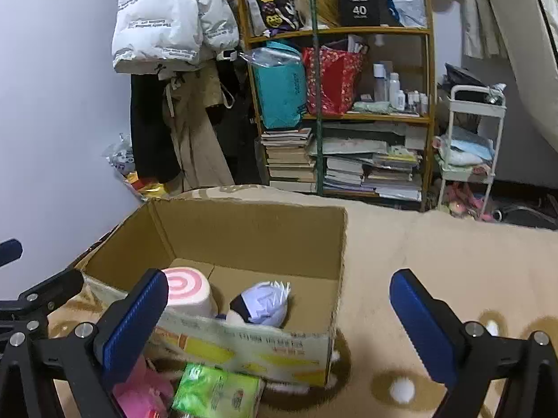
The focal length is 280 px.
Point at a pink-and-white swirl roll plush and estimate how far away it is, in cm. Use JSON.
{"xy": [187, 290], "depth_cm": 26.3}
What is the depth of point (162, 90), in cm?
94.3
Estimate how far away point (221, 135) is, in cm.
114.3
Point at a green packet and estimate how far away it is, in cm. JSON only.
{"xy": [218, 391], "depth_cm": 19.2}
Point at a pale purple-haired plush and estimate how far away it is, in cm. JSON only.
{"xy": [265, 304], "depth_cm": 24.0}
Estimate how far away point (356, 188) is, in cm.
109.0
